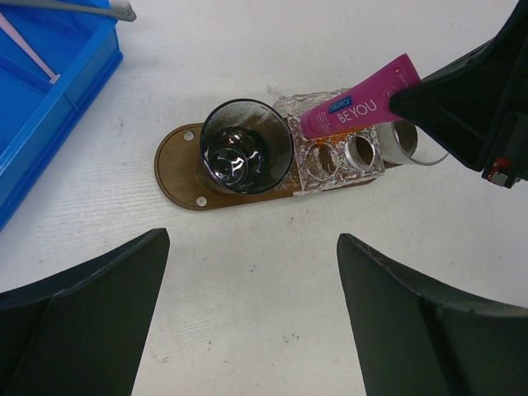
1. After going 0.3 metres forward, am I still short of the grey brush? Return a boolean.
False
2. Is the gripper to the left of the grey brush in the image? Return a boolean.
False
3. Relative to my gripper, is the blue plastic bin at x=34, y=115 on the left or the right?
Left
